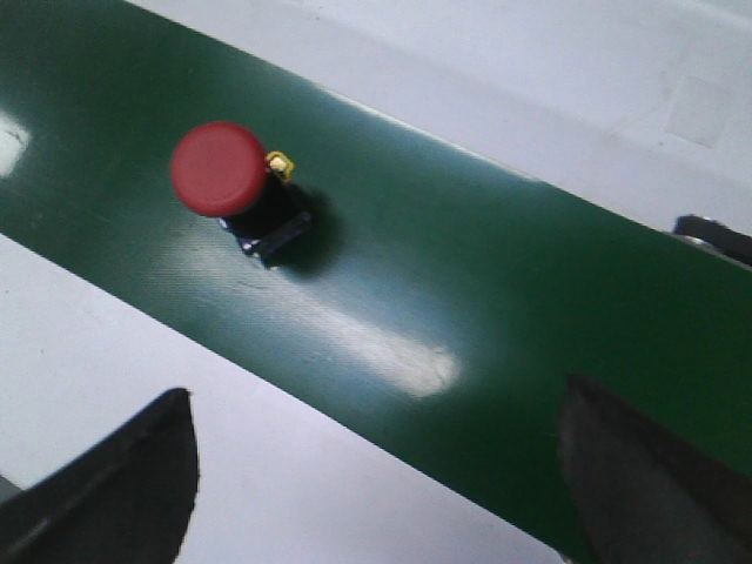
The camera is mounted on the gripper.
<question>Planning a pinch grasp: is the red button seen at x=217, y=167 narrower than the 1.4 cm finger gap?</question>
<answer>No.</answer>
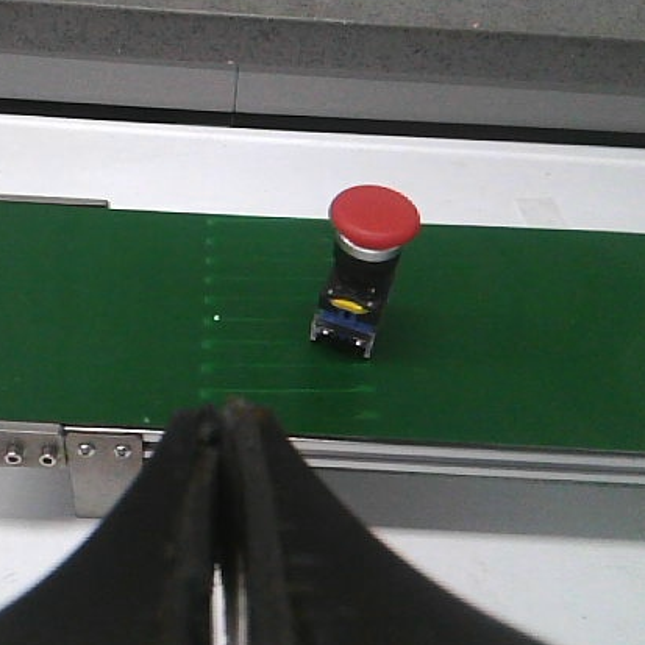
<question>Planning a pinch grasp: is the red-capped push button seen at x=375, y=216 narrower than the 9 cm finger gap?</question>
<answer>Yes.</answer>
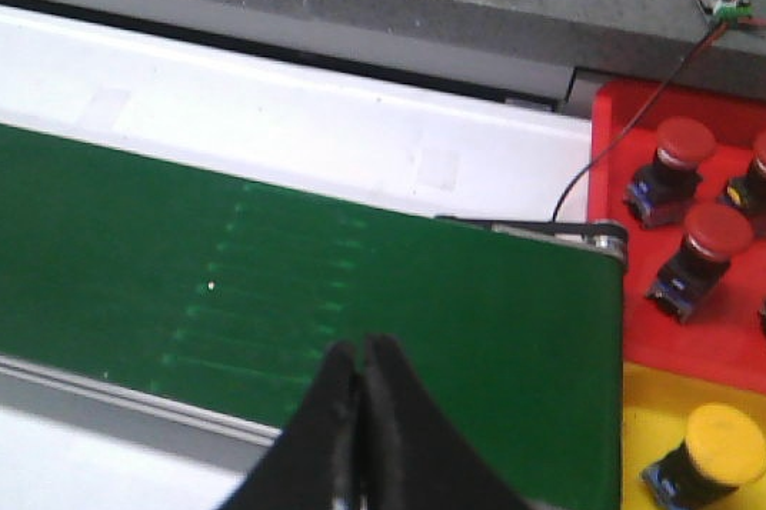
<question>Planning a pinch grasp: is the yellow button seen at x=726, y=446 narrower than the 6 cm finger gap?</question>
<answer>Yes.</answer>
